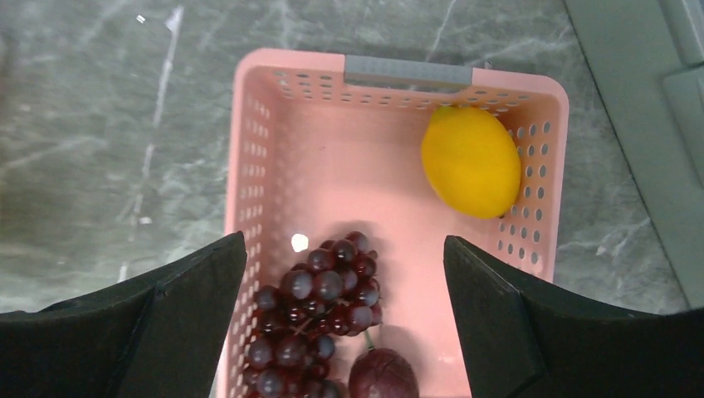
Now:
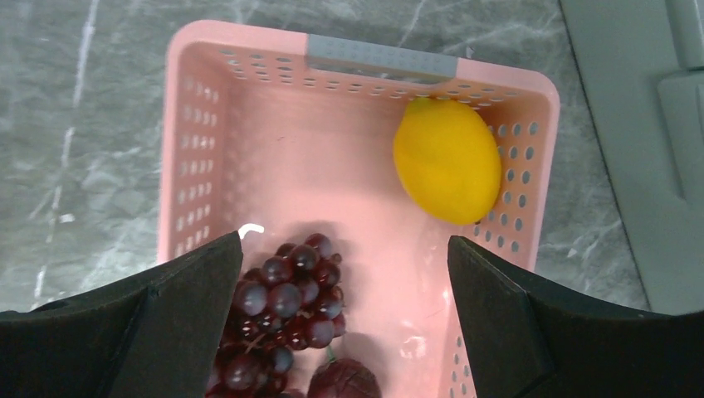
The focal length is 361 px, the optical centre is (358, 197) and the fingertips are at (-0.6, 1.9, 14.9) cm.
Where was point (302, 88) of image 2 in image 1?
[340, 103]
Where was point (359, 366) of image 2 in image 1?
[396, 355]
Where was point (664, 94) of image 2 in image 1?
[669, 90]
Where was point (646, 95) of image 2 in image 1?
[654, 93]
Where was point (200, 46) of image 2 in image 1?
[259, 69]
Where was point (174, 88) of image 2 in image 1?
[240, 103]
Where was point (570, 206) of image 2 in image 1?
[596, 205]
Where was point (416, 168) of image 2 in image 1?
[442, 169]
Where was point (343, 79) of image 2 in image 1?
[375, 92]
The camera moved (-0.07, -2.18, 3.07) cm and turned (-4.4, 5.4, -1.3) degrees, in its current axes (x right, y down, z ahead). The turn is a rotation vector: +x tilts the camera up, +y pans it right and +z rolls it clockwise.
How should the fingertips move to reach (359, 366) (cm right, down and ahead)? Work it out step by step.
Same point in image 1: (396, 355)
Lens distortion: small
Without the rotation = (396, 355) rotated by (4.4, -5.4, 1.3) degrees = (358, 323)
Disparity in y = 323 − 366 = -43 px
Pixels from centre = 323 − 197 = 126 px
Depth = (focal length × move down − pixels from centre × move ahead) ÷ disparity = (361 × (-2.18) − 126 × 3.07) ÷ (-43) = (-786.98 − 386.82) ÷ (-43) = -1173.8 ÷ (-43) = 27.3 cm
Right of the camera ≈ 0.1 cm
Down from the camera ≈ 12.9 cm
Offset = (right, down, depth) − fingertips = (0.1, 12.9, 27.3) − (-0.6, 1.9, 14.9) = (0.7, 11.0, 12.4) cm
Is that point where the fingertips would close? no
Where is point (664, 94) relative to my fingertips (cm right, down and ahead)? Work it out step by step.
Same point in image 1: (669, 90)
Lens distortion: small
Without the rotation = (669, 90) rotated by (4.4, -5.4, 1.3) degrees = (623, 75)
Disparity in x = 623 − 664 = -41 px
Pixels from centre = 623 − 358 = 265 px
Depth = (focal length × move right − pixels from centre × move ahead) ÷ disparity = (361 × (-0.07) − 265 × 3.07) ÷ (-41) = (-25.27 − 813.55) ÷ (-41) = -838.82 ÷ (-41) = 20.5 cm
Right of the camera ≈ 17.6 cm
Down from the camera ≈ -5.9 cm
Offset = (right, down, depth) − fingertips = (17.6, -5.9, 20.5) − (-0.6, 1.9, 14.9) = (18.2, -7.8, 5.6) cm
Is that point where the fingertips would close? no
